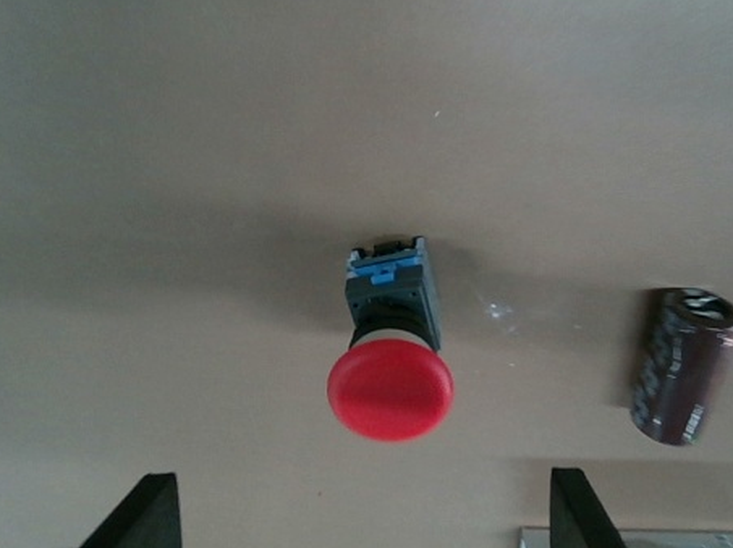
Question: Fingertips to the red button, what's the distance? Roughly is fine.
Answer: 3cm

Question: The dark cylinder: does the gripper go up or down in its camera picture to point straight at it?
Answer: up

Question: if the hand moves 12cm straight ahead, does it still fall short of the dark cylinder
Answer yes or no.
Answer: no

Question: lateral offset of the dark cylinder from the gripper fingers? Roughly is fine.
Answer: right: 12cm

